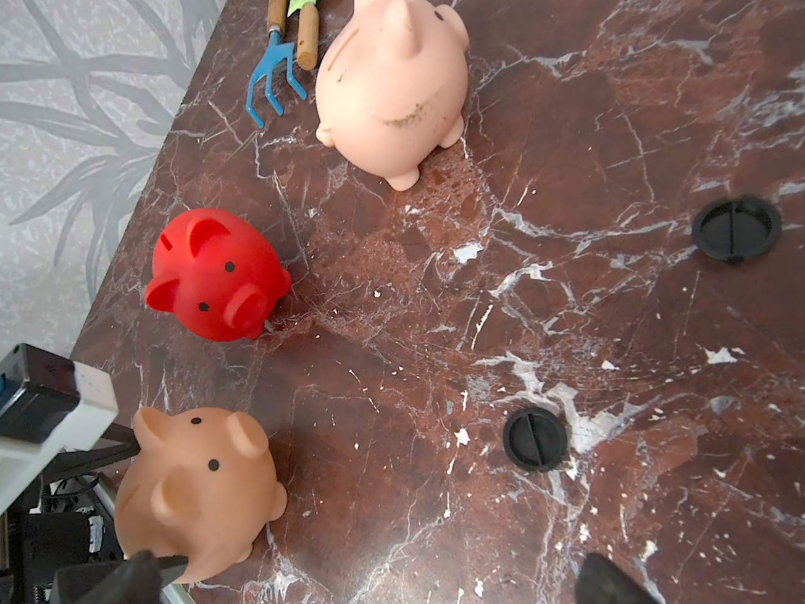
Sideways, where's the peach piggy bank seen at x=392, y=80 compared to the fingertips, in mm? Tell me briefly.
Maybe 16 millimetres to the right.
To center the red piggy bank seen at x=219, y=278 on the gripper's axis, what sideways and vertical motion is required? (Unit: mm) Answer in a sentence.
You'd move 117 millimetres to the left and 24 millimetres down.
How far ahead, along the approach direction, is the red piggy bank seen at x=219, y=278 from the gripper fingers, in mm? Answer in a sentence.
It's 248 millimetres.
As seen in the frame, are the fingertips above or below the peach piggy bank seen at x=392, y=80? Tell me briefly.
The fingertips appear below the peach piggy bank seen at x=392, y=80 in the frame.
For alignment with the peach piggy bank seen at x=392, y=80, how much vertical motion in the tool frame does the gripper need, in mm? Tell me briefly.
A correction of 104 millimetres up.
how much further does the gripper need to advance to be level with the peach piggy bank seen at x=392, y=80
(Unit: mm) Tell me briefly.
Close to 256 millimetres.
